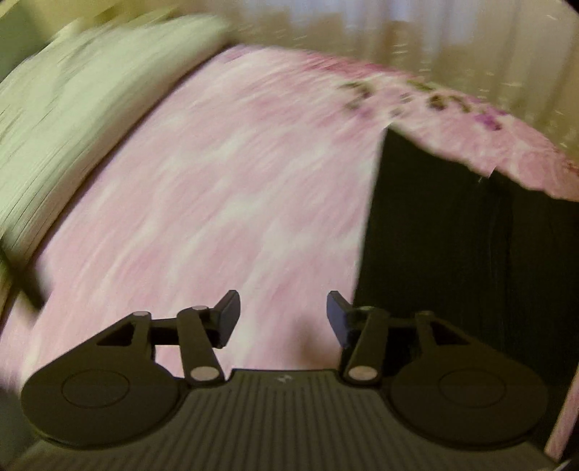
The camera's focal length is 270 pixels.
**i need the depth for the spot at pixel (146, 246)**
The camera is 29.7 cm from the spot at pixel (146, 246).

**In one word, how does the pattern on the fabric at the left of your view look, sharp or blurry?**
Blurry

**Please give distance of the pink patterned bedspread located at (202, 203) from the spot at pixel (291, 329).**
It comes to 17.5 cm.

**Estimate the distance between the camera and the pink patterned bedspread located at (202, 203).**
30.7 cm.

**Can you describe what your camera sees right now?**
My black gripper is above what looks like a bed with pink patterned fabric, with a dark cloth lying on the right and a pale, rounded edge at the upper left.

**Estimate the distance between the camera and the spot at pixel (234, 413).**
I'd estimate 4.9 cm.

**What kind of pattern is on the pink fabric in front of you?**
A floral-looking print

